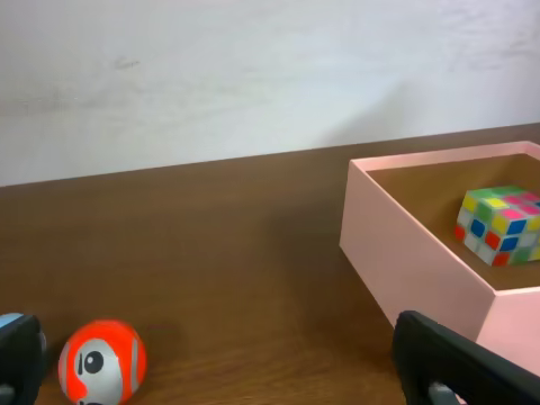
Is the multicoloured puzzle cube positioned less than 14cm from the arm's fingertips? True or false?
False
